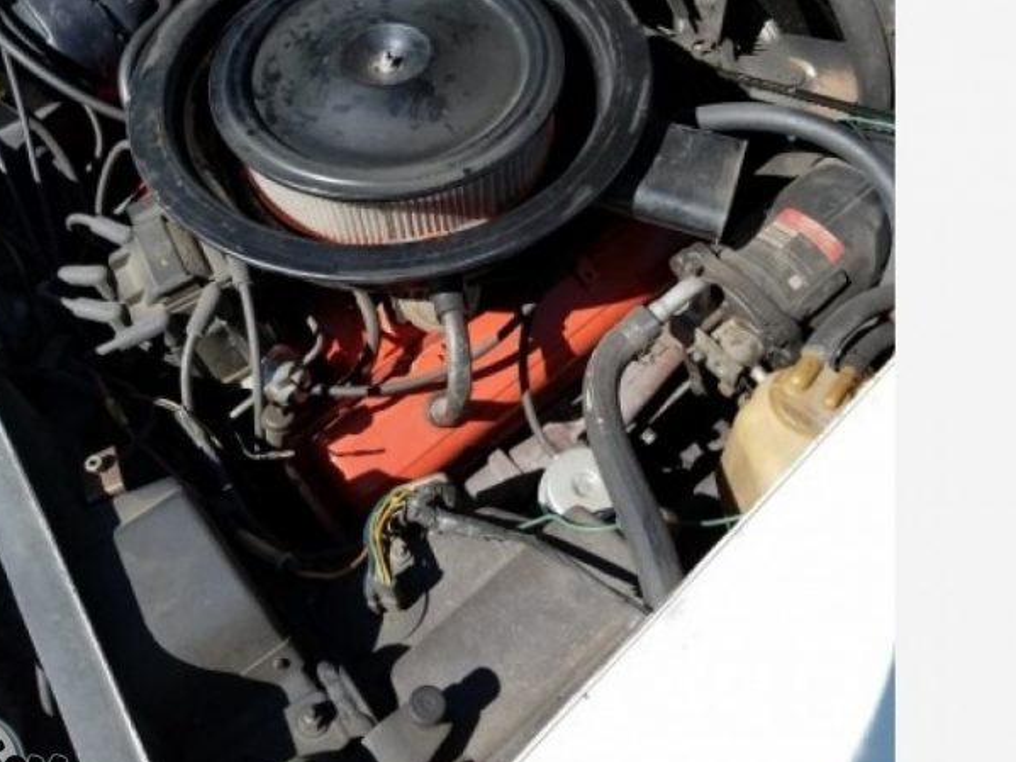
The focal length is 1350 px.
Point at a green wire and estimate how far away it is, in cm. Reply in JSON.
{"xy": [613, 526], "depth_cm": 112.7}
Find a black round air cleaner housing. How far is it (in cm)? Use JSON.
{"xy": [392, 100], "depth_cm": 115.9}
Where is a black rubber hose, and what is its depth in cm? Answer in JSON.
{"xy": [626, 460], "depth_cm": 109.4}
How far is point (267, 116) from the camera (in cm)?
116.3
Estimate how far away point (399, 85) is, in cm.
116.6
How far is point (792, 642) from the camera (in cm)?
94.2
